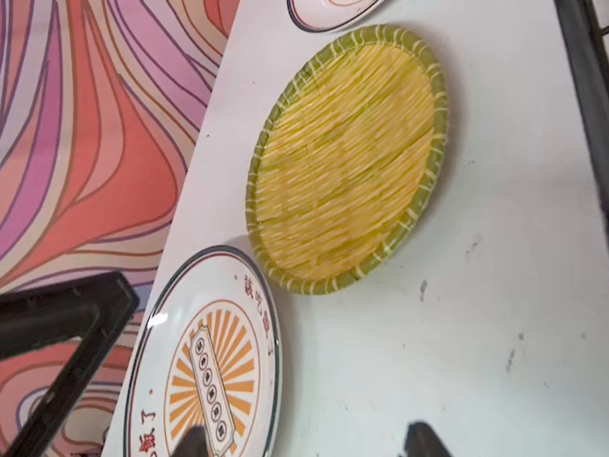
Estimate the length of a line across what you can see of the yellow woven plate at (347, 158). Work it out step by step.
Real size ≈ 17.2 cm
Opposite edges: (284, 286), (411, 32)
Size in pixels = √((411 − 284)² + (286 − 32)²) = 284 px
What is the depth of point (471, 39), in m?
0.290
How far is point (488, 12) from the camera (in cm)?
28.7
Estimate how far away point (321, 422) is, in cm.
28.1
